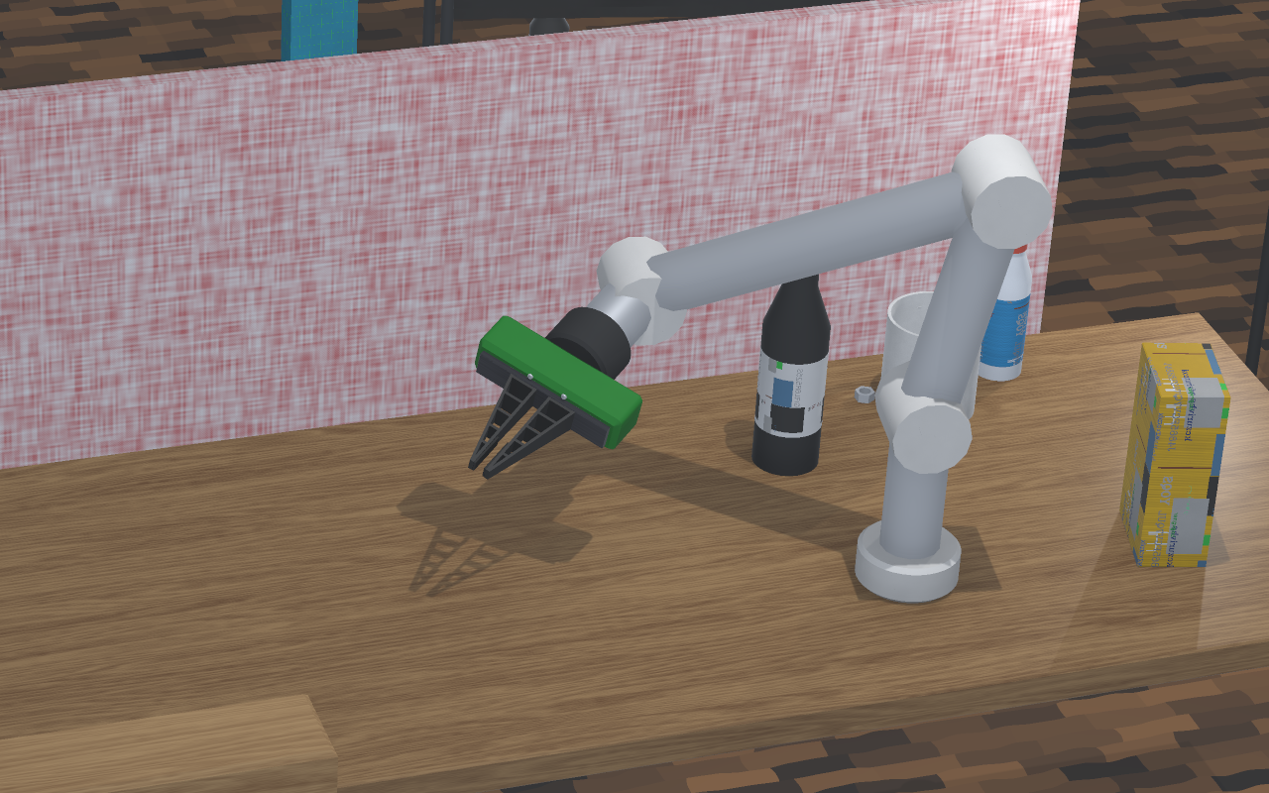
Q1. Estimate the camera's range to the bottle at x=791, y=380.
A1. about 3.81 metres

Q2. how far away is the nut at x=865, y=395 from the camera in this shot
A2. about 3.98 metres

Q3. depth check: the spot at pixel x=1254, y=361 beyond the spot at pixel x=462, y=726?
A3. yes

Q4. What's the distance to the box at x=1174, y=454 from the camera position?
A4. about 3.71 metres

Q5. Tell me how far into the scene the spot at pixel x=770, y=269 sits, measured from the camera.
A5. about 3.66 metres

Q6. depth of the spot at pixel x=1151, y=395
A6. about 3.72 metres

